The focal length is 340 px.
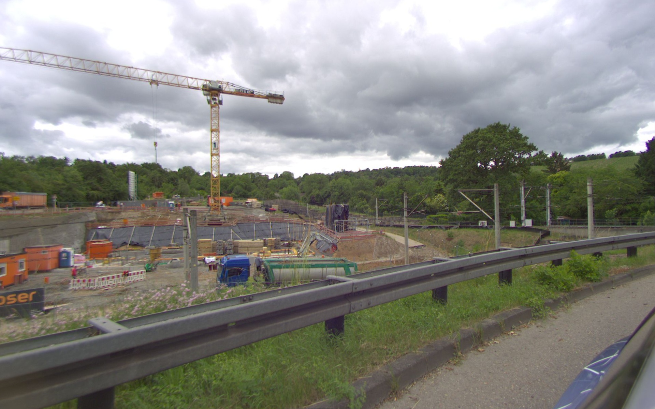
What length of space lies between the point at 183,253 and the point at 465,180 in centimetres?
5228

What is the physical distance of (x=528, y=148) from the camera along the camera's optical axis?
60.1 m

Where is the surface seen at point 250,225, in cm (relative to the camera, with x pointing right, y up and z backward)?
(-1515, -500, -7057)

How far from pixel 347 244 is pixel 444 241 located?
16478mm

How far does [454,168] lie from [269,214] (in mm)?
39506

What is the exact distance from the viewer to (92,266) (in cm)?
4207

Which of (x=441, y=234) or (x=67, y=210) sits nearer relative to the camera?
(x=441, y=234)

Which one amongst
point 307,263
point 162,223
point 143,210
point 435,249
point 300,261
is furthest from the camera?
point 143,210

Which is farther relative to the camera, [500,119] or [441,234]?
[500,119]

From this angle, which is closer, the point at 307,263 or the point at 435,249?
the point at 307,263

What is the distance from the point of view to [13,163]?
220 ft

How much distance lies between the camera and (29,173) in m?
70.0

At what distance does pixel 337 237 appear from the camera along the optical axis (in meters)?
52.1

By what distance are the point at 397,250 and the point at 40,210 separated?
61.7 m

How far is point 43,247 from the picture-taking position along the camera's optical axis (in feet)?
132

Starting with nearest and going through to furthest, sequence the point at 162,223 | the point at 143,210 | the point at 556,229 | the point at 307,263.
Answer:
1. the point at 307,263
2. the point at 556,229
3. the point at 162,223
4. the point at 143,210

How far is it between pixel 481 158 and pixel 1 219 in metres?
73.2

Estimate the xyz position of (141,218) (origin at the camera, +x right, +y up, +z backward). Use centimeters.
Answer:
(-3648, -347, -6782)

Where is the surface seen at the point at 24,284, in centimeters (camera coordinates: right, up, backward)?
(-2930, -790, -3317)

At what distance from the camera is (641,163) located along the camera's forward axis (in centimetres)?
7785

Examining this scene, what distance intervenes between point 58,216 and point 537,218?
89.2 metres

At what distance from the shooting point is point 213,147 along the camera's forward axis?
70231mm

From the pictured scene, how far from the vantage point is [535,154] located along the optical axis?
63005 mm
